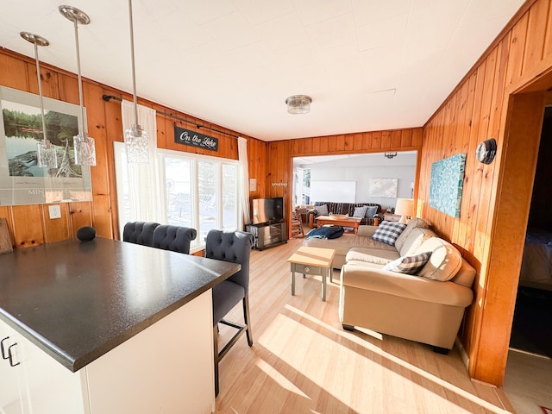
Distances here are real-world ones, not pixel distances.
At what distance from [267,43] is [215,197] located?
2.99 meters

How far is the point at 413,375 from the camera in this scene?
1677 mm

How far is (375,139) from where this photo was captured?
4438mm

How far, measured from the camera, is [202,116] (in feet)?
11.6

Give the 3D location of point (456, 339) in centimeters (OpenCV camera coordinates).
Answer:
(163, 119, 199)

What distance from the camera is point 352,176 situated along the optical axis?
8.33 metres

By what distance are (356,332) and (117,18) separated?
10.3 feet

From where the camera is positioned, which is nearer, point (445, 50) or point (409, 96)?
point (445, 50)

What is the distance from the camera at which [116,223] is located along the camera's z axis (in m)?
2.57

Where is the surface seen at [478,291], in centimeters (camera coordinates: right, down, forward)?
(151, 63, 165)

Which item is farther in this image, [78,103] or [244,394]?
[78,103]

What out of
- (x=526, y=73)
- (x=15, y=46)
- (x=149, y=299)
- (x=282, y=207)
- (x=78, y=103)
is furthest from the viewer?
(x=282, y=207)

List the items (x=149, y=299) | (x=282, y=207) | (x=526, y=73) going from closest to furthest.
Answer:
(x=149, y=299), (x=526, y=73), (x=282, y=207)

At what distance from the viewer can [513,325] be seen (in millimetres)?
2236

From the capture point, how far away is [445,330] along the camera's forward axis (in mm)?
1817

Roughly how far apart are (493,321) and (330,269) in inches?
67.4

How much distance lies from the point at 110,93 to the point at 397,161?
803 centimetres

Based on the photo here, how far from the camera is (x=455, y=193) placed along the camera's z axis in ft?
7.14

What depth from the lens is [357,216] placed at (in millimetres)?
7254

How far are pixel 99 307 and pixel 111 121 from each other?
2371 mm

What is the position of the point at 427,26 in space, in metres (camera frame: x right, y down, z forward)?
(1.02, -1.22, 1.50)

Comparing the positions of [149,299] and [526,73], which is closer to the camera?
[149,299]

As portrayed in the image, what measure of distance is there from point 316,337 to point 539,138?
2.20m
